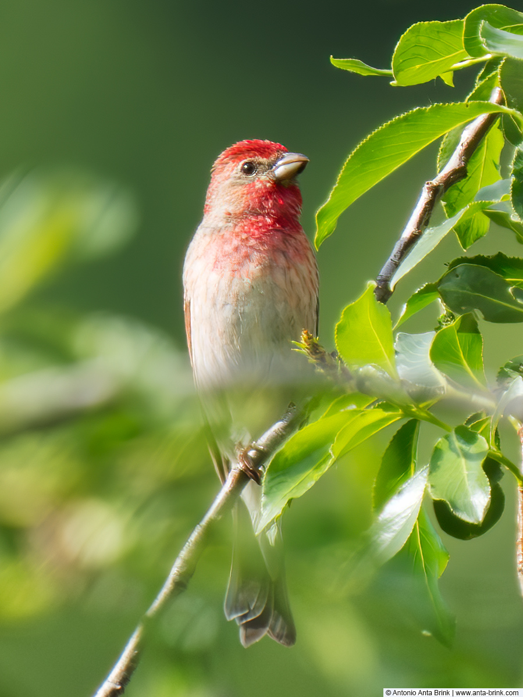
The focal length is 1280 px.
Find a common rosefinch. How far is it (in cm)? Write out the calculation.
Pixel: (249, 346)
Endpoints: (249, 140), (253, 642)
Apparent size = √((253 − 249)² + (642 − 140)²) = 502 px
True size ≈ 13.8 cm
Depth = focal length × true size / apparent size = 1280 × 13.8 / 502 = 35.2 cm
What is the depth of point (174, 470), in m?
0.150
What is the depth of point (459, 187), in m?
0.220
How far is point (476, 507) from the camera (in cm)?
17.1
